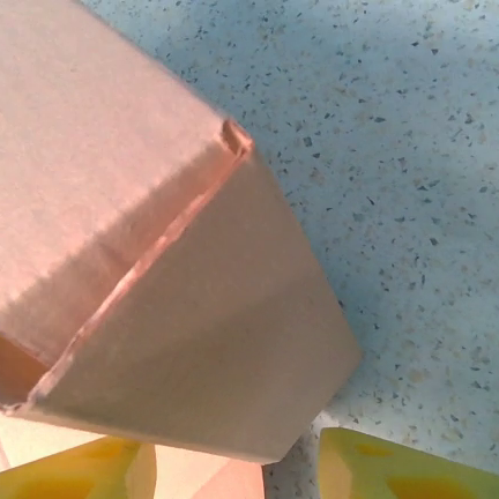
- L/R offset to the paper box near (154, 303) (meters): left 0.011
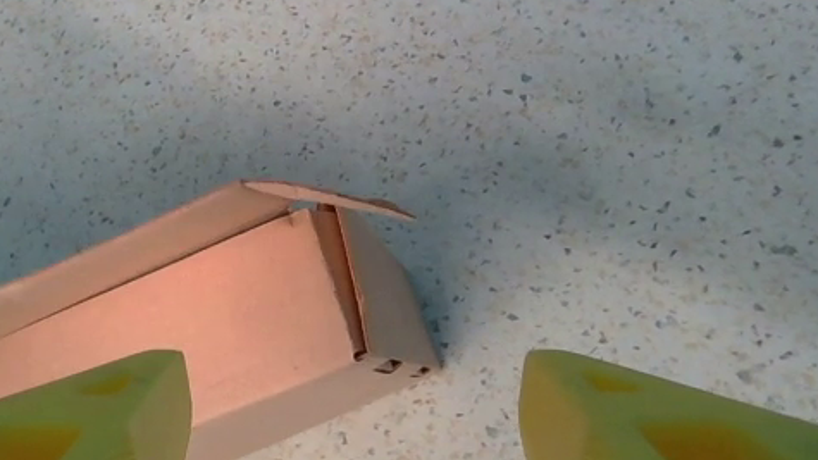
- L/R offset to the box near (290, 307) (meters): left 0.014
